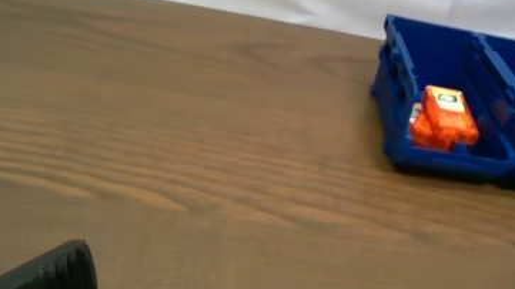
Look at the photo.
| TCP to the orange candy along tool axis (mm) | 294 |
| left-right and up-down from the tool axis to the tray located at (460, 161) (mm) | right: 109, down: 139 |
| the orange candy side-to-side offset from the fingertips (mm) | right: 103 |
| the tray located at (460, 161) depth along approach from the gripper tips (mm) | 257 |
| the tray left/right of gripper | right |
